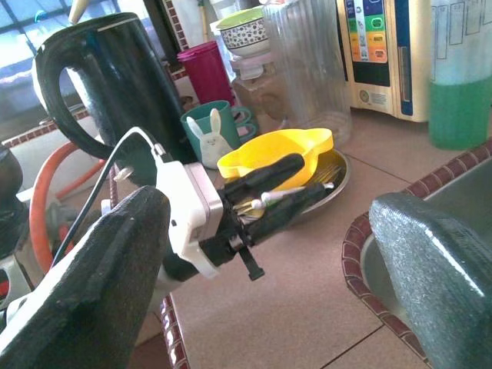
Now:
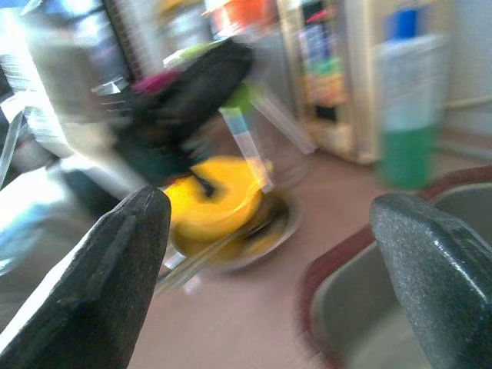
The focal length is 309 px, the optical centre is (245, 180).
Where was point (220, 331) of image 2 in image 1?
[276, 274]
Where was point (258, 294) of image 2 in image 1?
[310, 243]
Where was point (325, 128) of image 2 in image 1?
[373, 89]
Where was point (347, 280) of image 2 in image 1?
hidden
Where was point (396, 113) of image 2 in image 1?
[452, 67]
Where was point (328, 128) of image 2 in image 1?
[376, 88]
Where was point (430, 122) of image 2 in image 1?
[490, 75]
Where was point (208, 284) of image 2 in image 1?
hidden
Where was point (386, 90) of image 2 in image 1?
[442, 42]
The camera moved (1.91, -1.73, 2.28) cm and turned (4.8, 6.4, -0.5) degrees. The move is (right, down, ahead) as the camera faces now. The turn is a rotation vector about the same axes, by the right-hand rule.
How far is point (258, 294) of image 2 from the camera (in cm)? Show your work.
Same point in image 1: (310, 243)
Lens distortion: small
Without the rotation = (310, 243) rotated by (-4.8, -6.4, 0.5) degrees = (275, 270)
Parallax in y = 270 - 294 = -24 px
Pixels from centre = 270 - 180 = 90 px
Depth = (focal length · move down - pixels from centre · move ahead) / parallax = (309 · (-1.73) - 90 · 2.28) / (-24) = (-534.57 - 205.2) / (-24) = -739.77 / (-24) = 30.8 cm
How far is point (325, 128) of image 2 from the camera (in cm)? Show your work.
Same point in image 1: (373, 89)
Lens distortion: small
Without the rotation = (373, 89) rotated by (-4.8, -6.4, 0.5) degrees = (333, 120)
Parallax in x = 333 - 325 = 8 px, too small to triangulate
Estimated depth ≈ 45.1 cm
